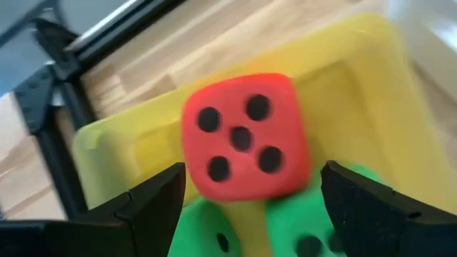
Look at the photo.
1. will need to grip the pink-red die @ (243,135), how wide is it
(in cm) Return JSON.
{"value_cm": 8.0}
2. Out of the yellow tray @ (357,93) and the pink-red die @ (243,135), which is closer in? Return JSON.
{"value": "pink-red die"}
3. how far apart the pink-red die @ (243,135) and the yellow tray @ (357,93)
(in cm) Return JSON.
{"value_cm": 12.3}
